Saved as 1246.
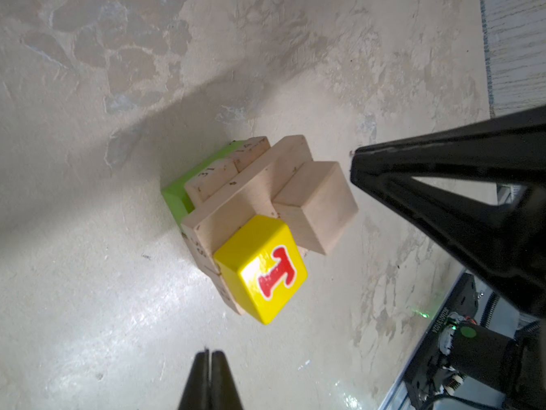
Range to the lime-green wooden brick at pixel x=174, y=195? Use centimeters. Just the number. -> 14.1
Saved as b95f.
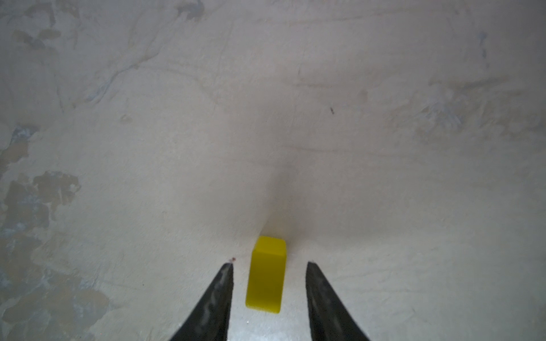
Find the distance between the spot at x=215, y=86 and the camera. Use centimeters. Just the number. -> 14.4
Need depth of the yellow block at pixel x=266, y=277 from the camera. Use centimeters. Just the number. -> 10.3
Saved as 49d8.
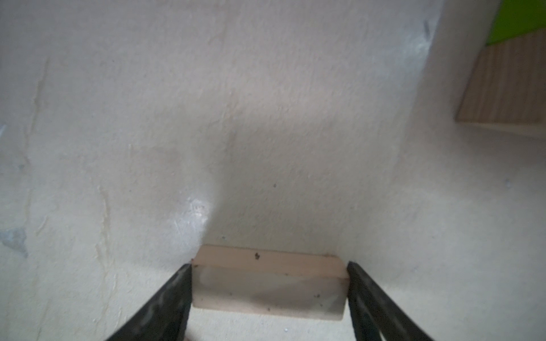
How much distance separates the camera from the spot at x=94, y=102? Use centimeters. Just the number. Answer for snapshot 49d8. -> 8.8
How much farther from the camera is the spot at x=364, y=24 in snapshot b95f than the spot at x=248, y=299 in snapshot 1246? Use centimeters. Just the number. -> 2.8
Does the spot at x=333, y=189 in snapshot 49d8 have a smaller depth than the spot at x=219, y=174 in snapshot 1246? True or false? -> True
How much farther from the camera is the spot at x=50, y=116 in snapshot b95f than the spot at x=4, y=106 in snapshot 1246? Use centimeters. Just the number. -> 5.3
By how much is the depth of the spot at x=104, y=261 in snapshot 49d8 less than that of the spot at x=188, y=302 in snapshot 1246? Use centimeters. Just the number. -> 7.0
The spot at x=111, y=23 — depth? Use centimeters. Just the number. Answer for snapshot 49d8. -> 8.0
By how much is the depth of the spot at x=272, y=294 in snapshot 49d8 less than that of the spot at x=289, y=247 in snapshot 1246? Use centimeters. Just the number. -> 3.0
